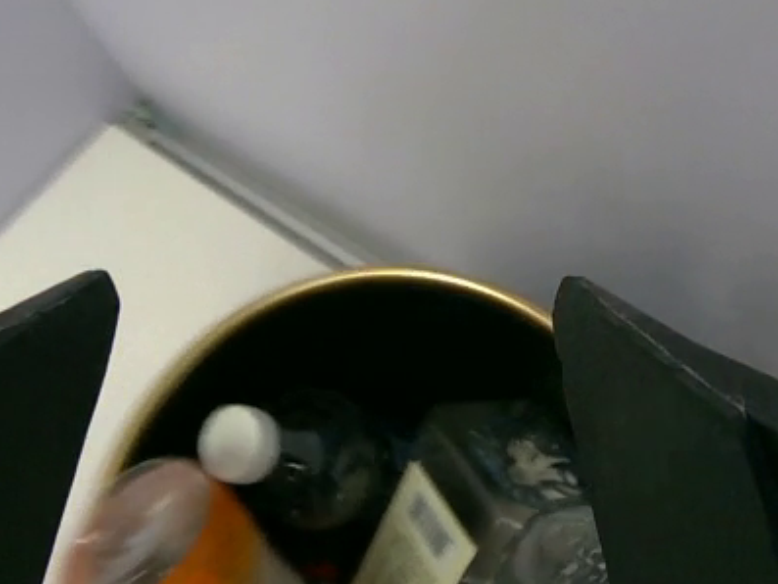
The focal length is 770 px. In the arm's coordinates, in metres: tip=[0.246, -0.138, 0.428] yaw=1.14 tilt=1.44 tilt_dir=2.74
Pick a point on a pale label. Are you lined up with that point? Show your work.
Pale label: at (402, 561)
Going straight down, the gripper lands at: (468, 507)
Offset right in the picture ≈ -0.032 m
Offset up in the picture ≈ -0.019 m
Picture right, in the arm's axes = (cos(yaw), sin(yaw)) = (cos(1.14), sin(1.14)) = (0.418, 0.909)
Picture up, in the arm's axes = (-sin(yaw), cos(yaw)) = (-0.909, 0.418)
Move = offset right × picture right + offset up × picture up = -0.032 × (0.418, 0.909) + (-0.019) × (-0.909, 0.418) = (0.004, -0.037) m
Goal = tip + move = (0.246, -0.138) + (0.004, -0.037) = (0.250, -0.175) m
Length of the move = √(0.004² + (-0.037)²) = 0.037 m
Lined up (within 0.02 m)? 0.037 ≥ 0.02, so no
